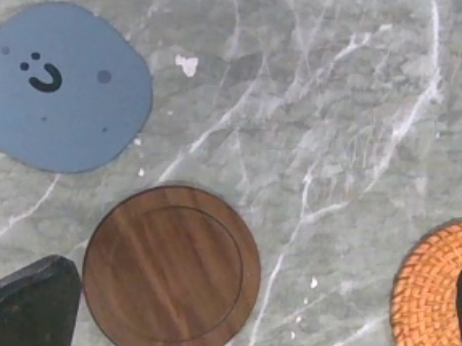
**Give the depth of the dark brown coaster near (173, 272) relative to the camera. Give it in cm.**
Maybe 35.4 centimetres.

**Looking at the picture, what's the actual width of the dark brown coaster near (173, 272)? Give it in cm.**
Roughly 9.0 centimetres.

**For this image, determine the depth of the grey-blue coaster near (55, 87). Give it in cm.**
34.3 centimetres, roughly.

